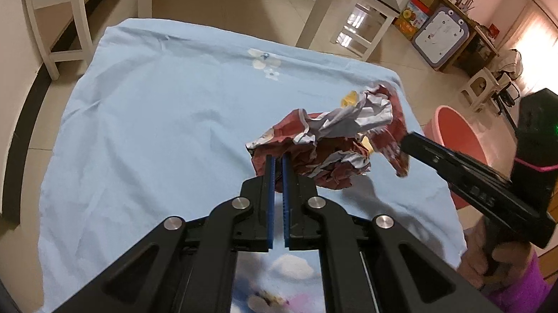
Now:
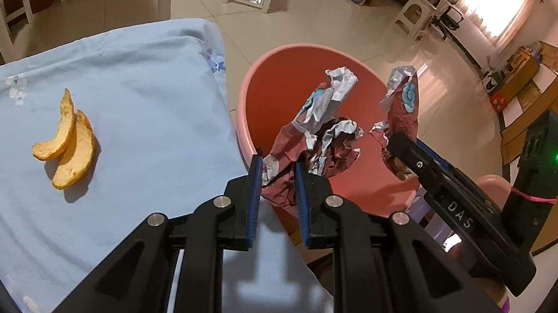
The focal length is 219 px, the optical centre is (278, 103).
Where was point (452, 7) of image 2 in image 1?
[511, 83]
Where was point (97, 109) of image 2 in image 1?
hidden
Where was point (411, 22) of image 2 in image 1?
[475, 94]
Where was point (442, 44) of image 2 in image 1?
[497, 119]
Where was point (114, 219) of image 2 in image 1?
[388, 176]
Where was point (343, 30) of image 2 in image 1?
[421, 91]
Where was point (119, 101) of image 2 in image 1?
hidden
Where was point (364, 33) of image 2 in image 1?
[436, 98]
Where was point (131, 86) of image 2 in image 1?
hidden
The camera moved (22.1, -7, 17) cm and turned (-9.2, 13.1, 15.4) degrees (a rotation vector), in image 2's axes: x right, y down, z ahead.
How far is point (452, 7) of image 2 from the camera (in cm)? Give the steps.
Same point in image 1: (511, 83)
Lens distortion: too large to triangulate
Depth by eye ≈ 262.3 cm
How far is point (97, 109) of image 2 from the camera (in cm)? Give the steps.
Same point in image 1: hidden, so can't triangulate
Depth by eye ≈ 16.0 cm
